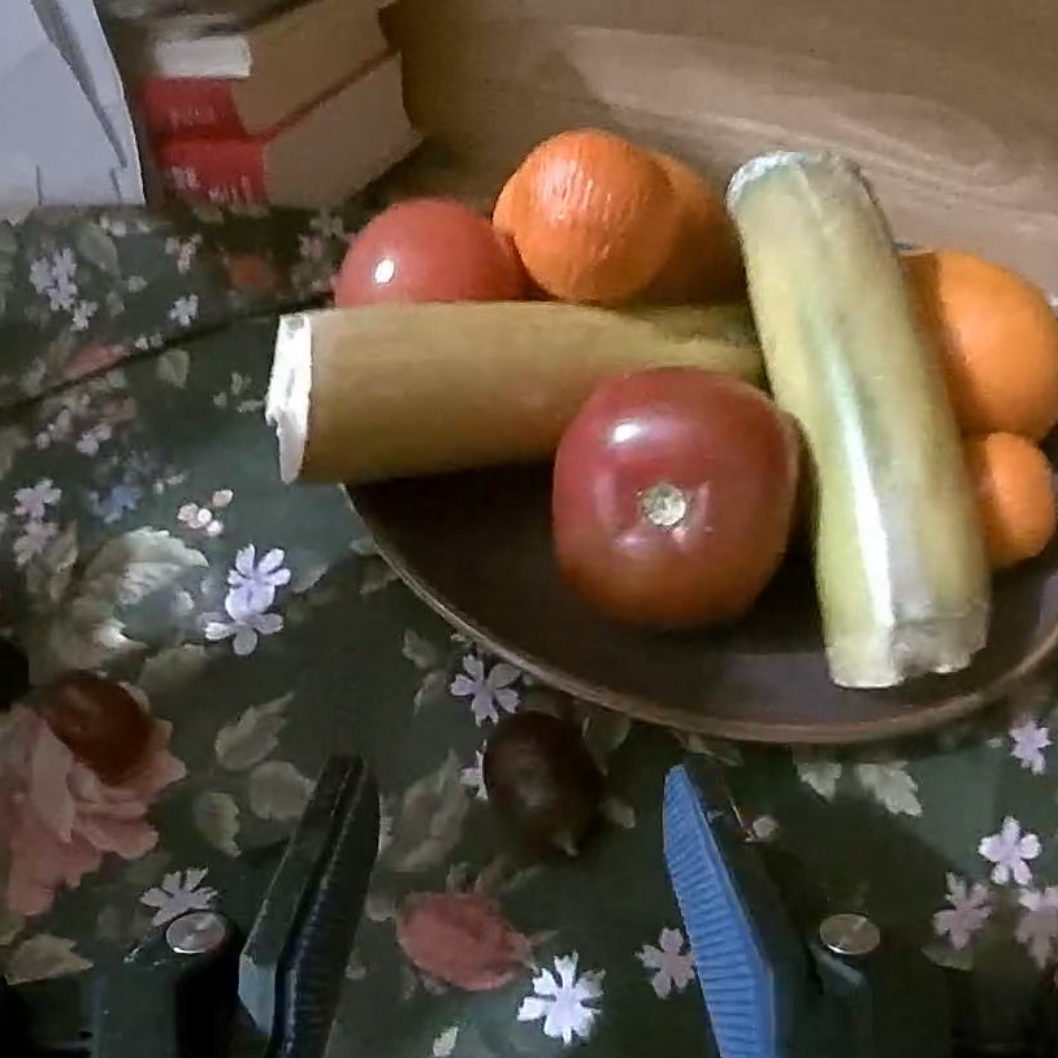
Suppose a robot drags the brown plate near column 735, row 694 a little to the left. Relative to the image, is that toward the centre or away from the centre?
Toward the centre
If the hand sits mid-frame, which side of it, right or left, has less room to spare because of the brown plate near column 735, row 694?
Right
